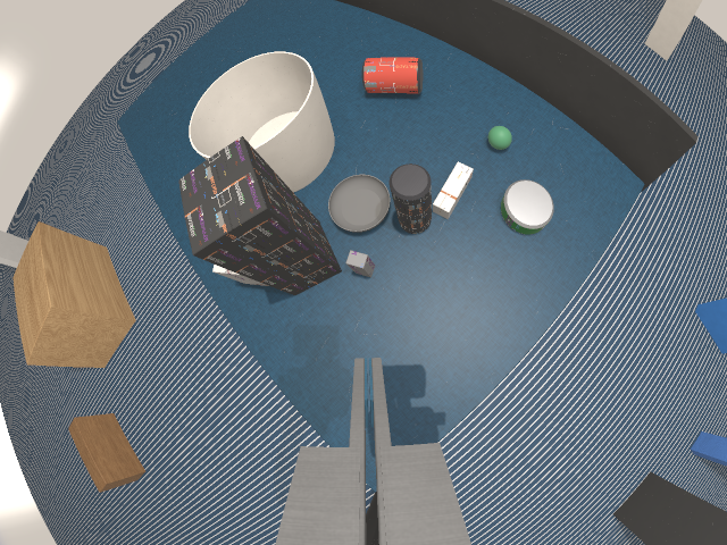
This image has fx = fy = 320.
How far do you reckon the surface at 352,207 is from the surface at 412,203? 0.164 metres
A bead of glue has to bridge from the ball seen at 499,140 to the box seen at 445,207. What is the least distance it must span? 0.069 metres
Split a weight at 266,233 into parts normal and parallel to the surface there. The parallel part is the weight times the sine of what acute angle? 90 deg
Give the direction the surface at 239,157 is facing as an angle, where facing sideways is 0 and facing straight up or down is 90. 90 deg
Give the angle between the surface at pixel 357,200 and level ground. 0 deg
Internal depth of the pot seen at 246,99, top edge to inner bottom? 0.161 metres
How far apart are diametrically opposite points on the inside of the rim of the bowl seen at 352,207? 0.099 metres
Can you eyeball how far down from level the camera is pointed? 73 deg
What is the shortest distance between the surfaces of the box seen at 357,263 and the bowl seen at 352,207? 0.042 metres
